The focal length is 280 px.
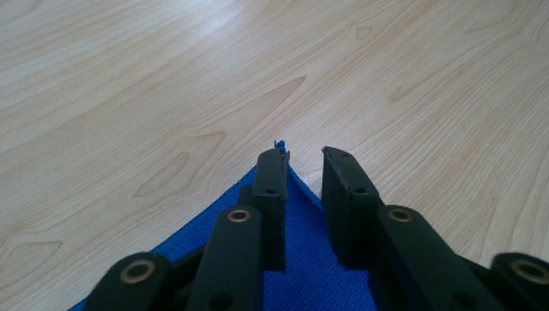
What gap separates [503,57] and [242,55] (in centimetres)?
21.9

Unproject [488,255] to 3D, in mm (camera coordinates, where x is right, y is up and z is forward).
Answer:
(121, -57, 157)

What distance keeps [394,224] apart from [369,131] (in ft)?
0.417

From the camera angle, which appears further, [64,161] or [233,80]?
[233,80]

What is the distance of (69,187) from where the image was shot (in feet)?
0.484

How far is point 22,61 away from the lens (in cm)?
17.9

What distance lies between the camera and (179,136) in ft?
0.551

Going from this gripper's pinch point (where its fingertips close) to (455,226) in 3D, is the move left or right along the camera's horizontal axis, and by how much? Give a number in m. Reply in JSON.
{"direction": "right", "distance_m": 0.096}

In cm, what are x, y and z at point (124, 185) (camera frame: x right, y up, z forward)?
(-8.1, -1.6, 15.1)

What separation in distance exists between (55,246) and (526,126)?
306mm

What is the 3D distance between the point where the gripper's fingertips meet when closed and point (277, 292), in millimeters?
55

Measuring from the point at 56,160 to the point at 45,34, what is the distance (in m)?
0.100

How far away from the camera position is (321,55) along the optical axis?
212 mm

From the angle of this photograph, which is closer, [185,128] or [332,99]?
[185,128]

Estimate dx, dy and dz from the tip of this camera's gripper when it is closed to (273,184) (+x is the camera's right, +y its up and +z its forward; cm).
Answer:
(-1.0, -0.1, -3.1)

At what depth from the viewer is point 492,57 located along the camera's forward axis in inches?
9.23

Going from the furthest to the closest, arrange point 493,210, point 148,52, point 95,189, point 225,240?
point 148,52
point 493,210
point 95,189
point 225,240

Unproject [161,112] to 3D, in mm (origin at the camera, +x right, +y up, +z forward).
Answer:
(-71, 27, 174)

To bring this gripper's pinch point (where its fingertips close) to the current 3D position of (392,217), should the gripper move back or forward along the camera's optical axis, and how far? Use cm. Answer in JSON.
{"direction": "back", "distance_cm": 4.2}

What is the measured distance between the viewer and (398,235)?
6.3 centimetres

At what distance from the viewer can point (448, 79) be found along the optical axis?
0.216 metres

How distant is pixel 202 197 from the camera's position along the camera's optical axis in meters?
0.153

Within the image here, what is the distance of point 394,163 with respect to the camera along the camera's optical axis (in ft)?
0.580

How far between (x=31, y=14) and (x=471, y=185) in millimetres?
319

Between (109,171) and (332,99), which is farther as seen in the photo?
(332,99)

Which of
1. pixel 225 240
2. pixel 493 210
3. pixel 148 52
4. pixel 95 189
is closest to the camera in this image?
pixel 225 240

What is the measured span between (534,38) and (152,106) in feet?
1.081
